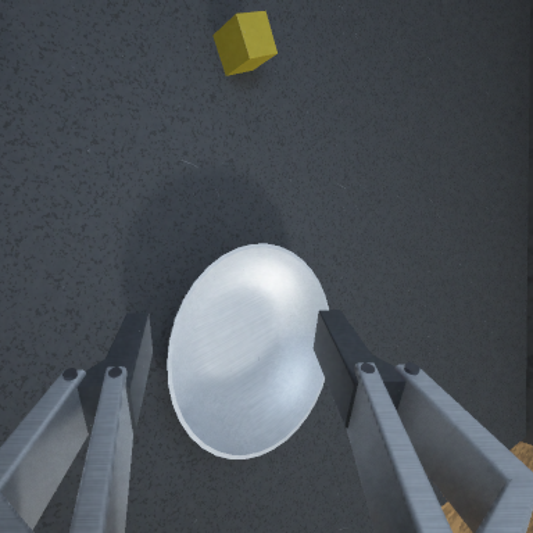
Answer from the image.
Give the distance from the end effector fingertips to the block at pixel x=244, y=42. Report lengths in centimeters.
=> roughly 22.0 centimeters
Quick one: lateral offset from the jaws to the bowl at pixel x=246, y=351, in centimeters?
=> 2.0 centimeters right
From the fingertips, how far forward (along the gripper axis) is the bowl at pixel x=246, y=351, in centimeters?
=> roughly 10.8 centimeters
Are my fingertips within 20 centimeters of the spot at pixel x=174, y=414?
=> yes
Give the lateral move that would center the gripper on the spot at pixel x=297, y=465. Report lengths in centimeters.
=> 7.4 centimeters right
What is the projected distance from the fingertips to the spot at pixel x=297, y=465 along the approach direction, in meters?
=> roughly 0.092 meters
